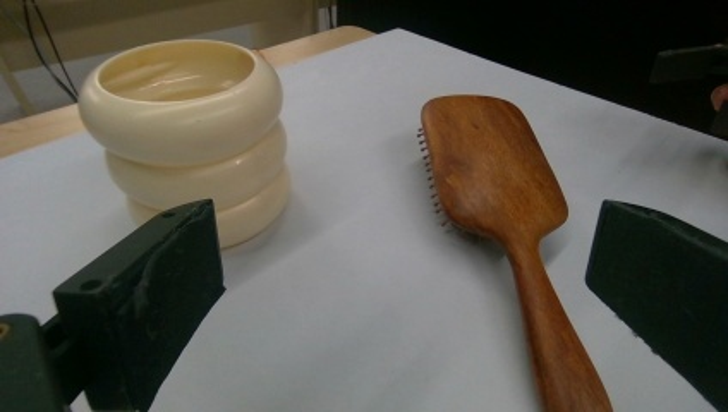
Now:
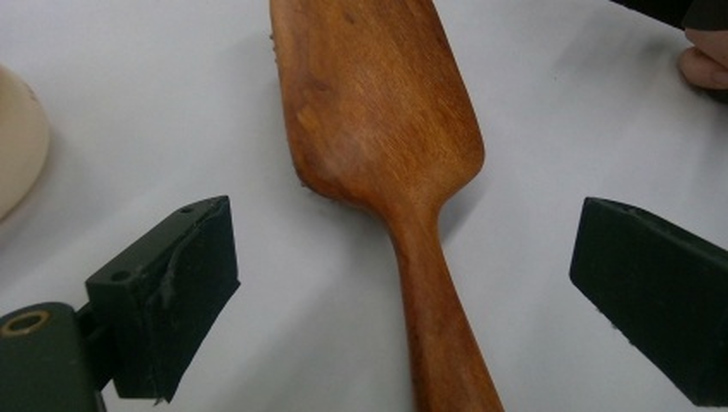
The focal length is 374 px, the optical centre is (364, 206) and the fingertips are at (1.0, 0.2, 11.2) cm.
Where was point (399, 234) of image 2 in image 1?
[514, 251]
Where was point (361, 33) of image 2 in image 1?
[483, 134]
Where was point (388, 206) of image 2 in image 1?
[506, 234]
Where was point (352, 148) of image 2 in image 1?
[482, 198]
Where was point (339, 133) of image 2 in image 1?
[473, 189]
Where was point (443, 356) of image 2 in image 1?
[549, 324]
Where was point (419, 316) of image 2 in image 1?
[531, 300]
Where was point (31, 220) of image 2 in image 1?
[275, 236]
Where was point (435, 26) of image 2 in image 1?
[528, 132]
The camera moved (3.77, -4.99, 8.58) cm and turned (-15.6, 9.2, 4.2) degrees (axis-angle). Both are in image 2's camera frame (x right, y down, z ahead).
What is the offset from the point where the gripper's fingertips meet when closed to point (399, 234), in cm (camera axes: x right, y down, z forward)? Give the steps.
Match in image 1: (514, 251)
Lens distortion: small
Corrected for the turn = (514, 251) rotated by (15.6, -9.2, -4.2) degrees = (448, 140)
Shift in y = 140 - 234 = -94 px
Pixels from centre = 140 - 206 = -66 px
Depth = (focal length * move down - pixels from centre * move ahead) / shift = (374 * (-4.99) - (-66) * 8.58) / (-94) = (-1866.26 - (-566.28)) / (-94) = -1299.98 / (-94) = 13.8 cm
Right of the camera = (x - centre x) * depth / focal length = (399 - 364) * 13.8 / 374 = 1.3 cm
Down from the camera = (y - centre y) * depth / focal length = (234 - 206) * 13.8 / 374 = 1.0 cm
From the fingertips = (right, down, depth) - fingertips = (1.3, 1.0, 13.8) - (1.0, 0.2, 11.2) = (0.3, 0.8, 2.6) cm
Between the fingers? no
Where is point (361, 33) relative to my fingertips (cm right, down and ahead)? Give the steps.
Match in image 1: (483, 134)
Lens distortion: small
Corrected for the turn = (483, 134) rotated by (15.6, -9.2, -4.2) degrees = (418, 17)
Shift in x = 418 - 361 = 57 px
Pixels from centre = 418 - 364 = 54 px
Depth = (focal length * move right - pixels from centre * move ahead) / shift = (374 * 3.77 - 54 * 8.58) / 57 = (1409.98 - 463.32) / 57 = 946.66 / 57 = 16.6 cm
Right of the camera = (x - centre x) * depth / focal length = (361 - 364) * 16.6 / 374 = -0.1 cm
Down from the camera = (y - centre y) * depth / focal length = (33 - 206) * 16.6 / 374 = -7.7 cm
From the fingertips = (right, down, depth) - fingertips = (-0.1, -7.7, 16.6) - (1.0, 0.2, 11.2) = (-1.1, -7.9, 5.4) cm
Between the fingers? no
